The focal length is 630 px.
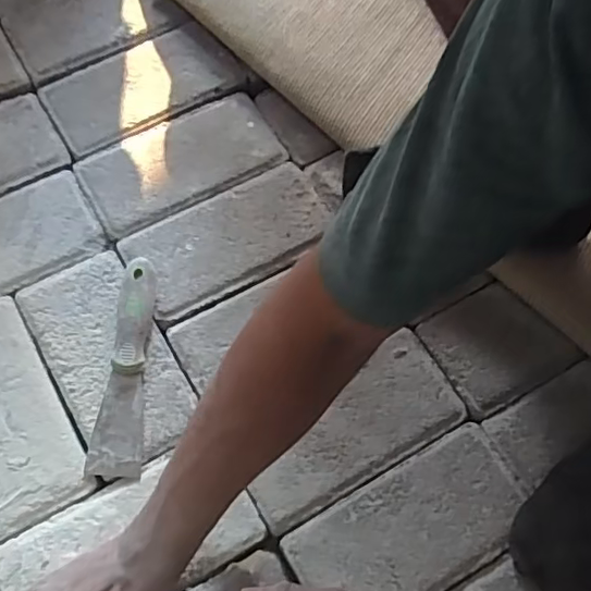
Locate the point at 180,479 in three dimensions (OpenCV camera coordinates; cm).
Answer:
(-7.8, 12.4, 41.6)

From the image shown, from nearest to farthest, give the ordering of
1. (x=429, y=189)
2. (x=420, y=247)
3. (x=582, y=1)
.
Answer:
(x=582, y=1) → (x=429, y=189) → (x=420, y=247)

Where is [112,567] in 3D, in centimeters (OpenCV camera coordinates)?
(-13.3, 19.8, 44.4)

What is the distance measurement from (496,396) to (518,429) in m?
0.035

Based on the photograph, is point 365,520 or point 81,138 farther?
point 81,138

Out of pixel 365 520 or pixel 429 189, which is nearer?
pixel 429 189

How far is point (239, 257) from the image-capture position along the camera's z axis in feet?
2.063

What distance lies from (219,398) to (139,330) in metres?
0.210

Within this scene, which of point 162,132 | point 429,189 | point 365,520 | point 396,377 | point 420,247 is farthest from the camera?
point 162,132

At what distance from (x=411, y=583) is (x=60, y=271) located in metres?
0.435

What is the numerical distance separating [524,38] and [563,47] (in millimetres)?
16

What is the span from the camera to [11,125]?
0.691 meters

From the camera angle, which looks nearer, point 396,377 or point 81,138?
point 396,377

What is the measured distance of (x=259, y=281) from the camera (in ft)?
2.050

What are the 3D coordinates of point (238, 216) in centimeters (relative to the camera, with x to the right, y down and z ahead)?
(-5.7, -7.9, 64.7)

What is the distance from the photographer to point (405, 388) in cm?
58.7

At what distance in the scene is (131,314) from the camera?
0.577m

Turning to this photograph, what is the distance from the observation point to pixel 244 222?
645 mm

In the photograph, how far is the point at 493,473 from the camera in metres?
0.558

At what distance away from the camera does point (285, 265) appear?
63.4 centimetres

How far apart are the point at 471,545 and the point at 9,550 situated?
0.391m

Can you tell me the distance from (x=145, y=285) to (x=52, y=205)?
0.496 feet

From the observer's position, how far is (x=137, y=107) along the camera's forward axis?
0.709 m
